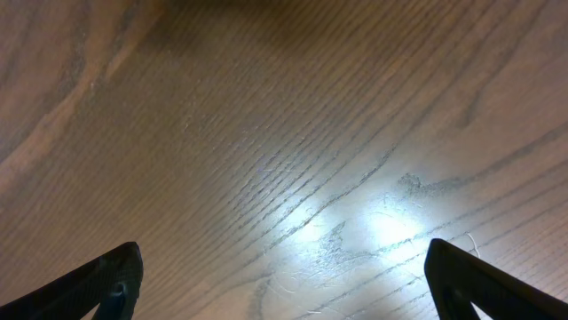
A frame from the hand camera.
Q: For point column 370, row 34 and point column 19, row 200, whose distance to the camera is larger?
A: point column 19, row 200
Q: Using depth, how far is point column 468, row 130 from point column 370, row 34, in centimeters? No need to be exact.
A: around 9 cm
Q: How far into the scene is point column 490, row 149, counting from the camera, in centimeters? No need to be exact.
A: around 19 cm
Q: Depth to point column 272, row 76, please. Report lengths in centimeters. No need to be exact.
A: around 18 cm
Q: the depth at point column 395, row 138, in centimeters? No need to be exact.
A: around 19 cm
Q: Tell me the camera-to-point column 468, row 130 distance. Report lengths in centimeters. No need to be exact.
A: around 18 cm
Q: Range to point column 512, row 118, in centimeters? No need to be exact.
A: around 18 cm
